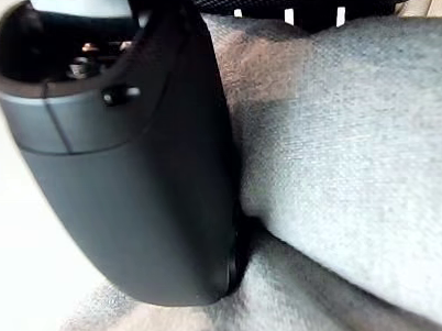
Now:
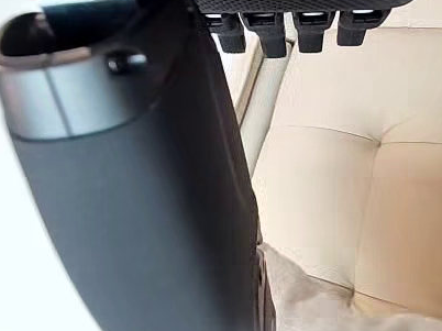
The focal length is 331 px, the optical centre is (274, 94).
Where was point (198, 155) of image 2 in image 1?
on the gripper
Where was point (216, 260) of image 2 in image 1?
on the gripper
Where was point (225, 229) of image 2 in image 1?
on the gripper
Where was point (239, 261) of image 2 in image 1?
on the gripper
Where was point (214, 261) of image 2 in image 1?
on the gripper
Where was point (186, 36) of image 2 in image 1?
on the gripper
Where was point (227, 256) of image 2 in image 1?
on the gripper
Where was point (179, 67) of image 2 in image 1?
on the gripper
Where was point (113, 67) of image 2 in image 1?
on the gripper
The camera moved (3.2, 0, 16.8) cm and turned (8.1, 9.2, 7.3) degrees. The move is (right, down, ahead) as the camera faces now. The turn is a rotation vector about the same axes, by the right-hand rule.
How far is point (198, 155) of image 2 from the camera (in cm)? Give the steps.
Same point in image 1: it moves with the camera, so can't triangulate
Estimated depth ≈ 5.9 cm
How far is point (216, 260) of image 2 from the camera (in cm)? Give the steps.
Same point in image 1: it moves with the camera, so can't triangulate
Estimated depth ≈ 6.4 cm
